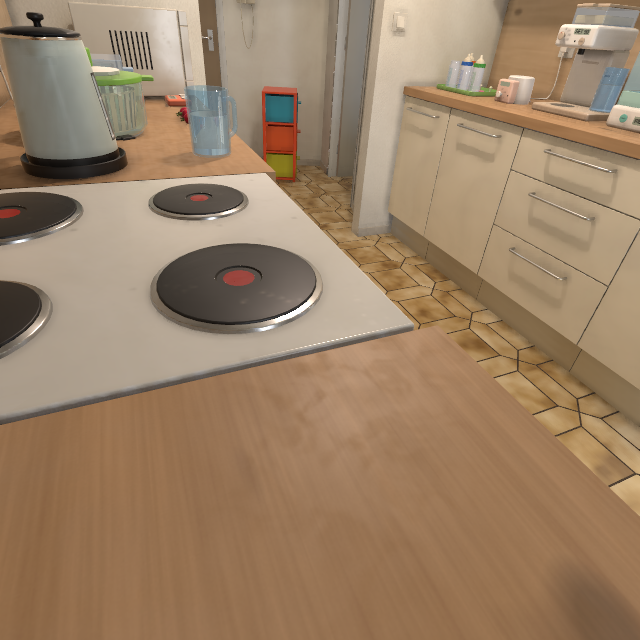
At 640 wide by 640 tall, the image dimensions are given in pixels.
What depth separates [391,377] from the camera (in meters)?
0.36

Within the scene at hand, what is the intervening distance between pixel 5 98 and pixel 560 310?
2.14m

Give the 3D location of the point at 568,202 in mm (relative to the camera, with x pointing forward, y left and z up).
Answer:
(1564, -953, 451)

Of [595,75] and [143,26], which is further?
[595,75]

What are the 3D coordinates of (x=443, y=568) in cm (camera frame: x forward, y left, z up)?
(23.4, -7.1, -14.3)

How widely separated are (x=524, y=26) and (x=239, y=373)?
9.057 ft

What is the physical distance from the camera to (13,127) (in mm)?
1032

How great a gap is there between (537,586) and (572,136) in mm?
1702

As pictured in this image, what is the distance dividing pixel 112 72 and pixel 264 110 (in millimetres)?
2630

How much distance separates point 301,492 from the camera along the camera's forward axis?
0.878 ft

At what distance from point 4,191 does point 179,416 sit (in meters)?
0.61

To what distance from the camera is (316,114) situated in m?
3.88

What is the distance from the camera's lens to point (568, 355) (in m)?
1.74

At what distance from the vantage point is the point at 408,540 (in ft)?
0.81

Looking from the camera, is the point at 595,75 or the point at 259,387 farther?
the point at 595,75

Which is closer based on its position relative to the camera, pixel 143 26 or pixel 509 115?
pixel 143 26

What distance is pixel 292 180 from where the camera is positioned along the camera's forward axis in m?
3.71

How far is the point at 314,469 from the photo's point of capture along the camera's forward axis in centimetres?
28.2

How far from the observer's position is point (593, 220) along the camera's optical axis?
4.884 ft

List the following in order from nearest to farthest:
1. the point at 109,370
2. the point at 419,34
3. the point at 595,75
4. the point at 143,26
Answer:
1. the point at 109,370
2. the point at 143,26
3. the point at 595,75
4. the point at 419,34

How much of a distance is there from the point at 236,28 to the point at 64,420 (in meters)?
4.06

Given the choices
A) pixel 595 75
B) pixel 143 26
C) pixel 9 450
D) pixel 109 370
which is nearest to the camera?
pixel 9 450

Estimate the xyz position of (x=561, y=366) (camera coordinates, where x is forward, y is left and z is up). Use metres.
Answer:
(1.785, -1.057, -0.204)
